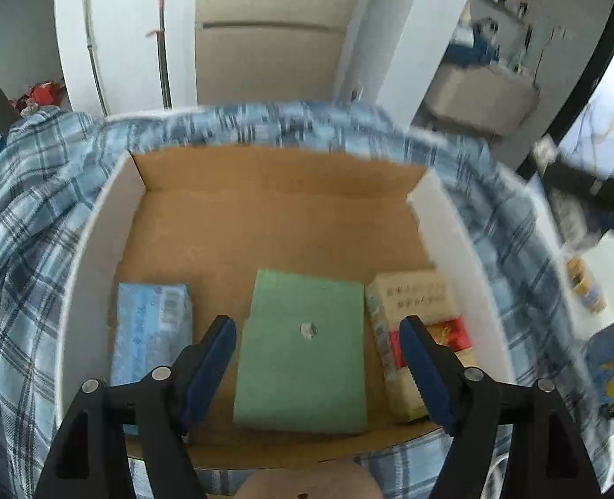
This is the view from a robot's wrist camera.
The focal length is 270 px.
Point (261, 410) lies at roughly 11.7 centimetres from the camera.
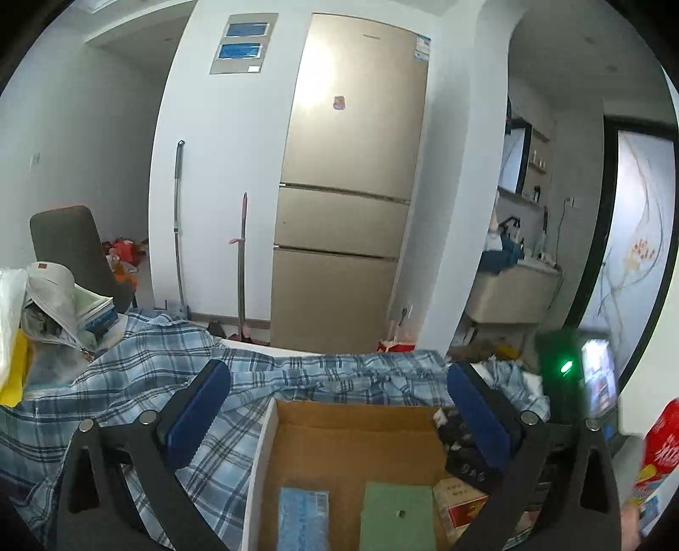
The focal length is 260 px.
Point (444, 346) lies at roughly 142.5 centimetres from the camera.
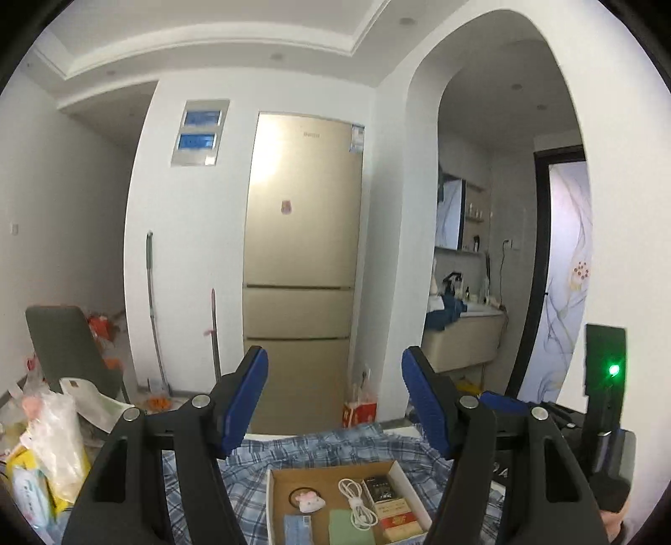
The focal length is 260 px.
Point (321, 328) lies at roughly 121.2 centimetres from the camera.
